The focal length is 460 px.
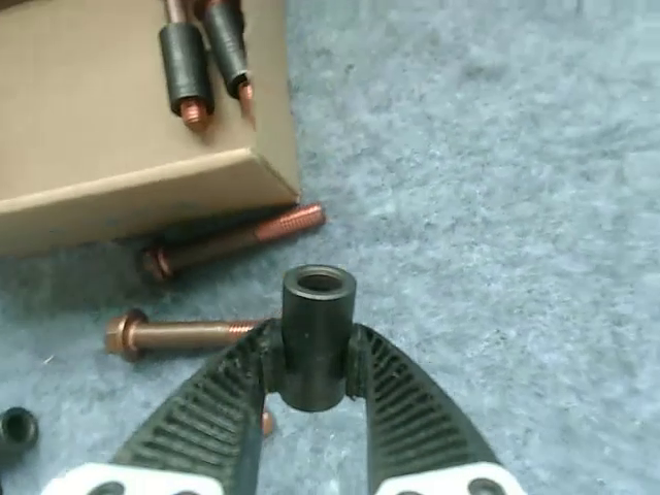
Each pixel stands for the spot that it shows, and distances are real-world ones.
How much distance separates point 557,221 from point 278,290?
0.11 metres

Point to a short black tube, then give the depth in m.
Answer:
[318, 330], 0.112 m

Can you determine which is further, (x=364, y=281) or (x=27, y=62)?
(x=27, y=62)

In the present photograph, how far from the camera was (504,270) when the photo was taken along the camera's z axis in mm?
168

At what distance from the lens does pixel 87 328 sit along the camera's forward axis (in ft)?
0.65

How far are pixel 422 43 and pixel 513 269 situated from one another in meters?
0.10

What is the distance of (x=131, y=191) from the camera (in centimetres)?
14.8

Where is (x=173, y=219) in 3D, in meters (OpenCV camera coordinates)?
(-0.066, -0.011, 0.183)

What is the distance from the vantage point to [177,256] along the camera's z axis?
0.18 m

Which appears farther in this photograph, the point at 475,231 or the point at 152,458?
the point at 475,231

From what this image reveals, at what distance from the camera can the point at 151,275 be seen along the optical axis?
0.640 feet

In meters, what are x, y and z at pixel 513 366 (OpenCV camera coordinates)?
(0.060, 0.041, 0.163)

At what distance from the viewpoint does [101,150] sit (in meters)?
0.21

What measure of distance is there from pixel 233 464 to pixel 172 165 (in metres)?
0.10

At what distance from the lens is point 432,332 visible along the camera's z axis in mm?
170

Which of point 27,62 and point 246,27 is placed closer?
point 246,27

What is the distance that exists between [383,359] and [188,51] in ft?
0.49

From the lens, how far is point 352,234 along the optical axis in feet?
0.59
